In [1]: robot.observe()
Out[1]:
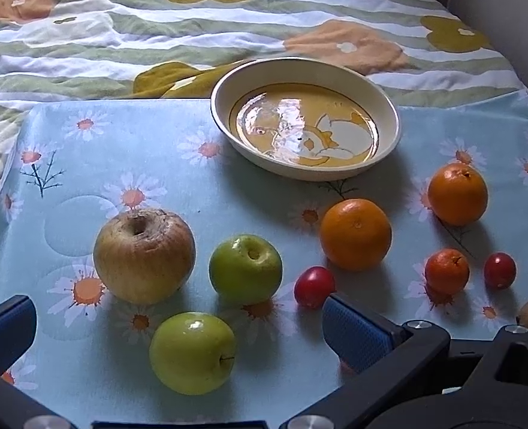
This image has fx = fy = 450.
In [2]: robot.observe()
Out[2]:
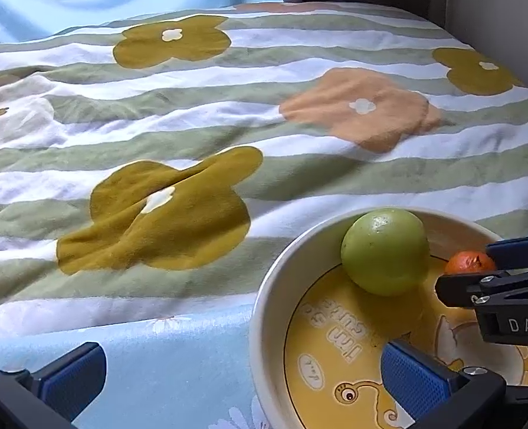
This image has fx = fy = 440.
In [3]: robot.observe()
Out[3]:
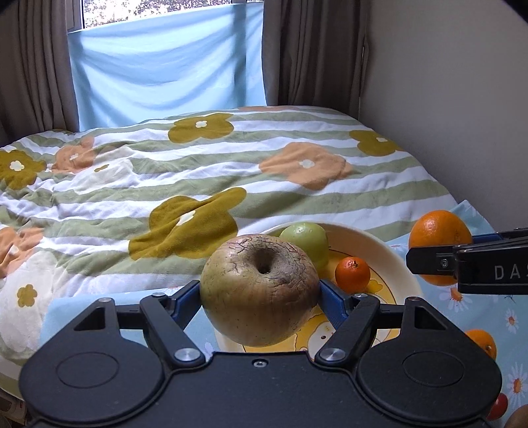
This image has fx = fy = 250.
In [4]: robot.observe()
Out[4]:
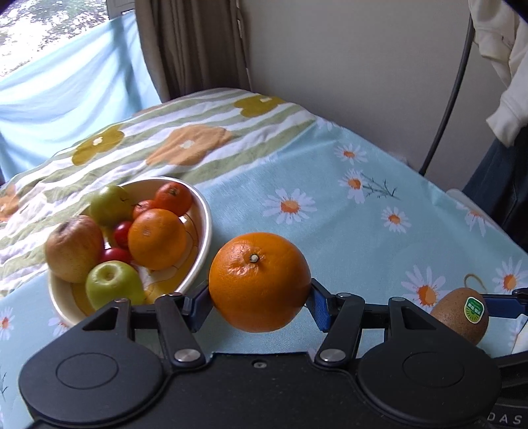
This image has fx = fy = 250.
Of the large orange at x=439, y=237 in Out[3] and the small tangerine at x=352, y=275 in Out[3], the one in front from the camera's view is the large orange.
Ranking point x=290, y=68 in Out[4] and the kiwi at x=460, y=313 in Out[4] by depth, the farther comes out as point x=290, y=68 in Out[4].
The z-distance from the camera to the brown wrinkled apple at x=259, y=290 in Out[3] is 11.7 centimeters.
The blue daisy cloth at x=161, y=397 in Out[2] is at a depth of 23.1 centimeters.
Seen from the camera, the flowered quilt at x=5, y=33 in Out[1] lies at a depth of 97.3 centimeters.
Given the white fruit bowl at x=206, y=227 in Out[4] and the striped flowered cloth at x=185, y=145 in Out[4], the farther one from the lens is the striped flowered cloth.
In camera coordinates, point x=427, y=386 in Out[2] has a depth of 10.7 centimeters.
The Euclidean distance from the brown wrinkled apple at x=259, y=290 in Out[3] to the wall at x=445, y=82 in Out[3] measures 109.5 centimeters.
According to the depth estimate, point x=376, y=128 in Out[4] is 79.7 centimeters from the camera.
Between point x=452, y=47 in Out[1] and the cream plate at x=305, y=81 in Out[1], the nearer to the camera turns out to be the cream plate at x=305, y=81 in Out[1].
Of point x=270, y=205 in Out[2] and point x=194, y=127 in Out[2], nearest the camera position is point x=270, y=205 in Out[2].
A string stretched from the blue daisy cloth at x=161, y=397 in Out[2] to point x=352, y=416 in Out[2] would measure 10.9 centimeters.
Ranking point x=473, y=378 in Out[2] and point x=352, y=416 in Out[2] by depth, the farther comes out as point x=352, y=416 in Out[2].
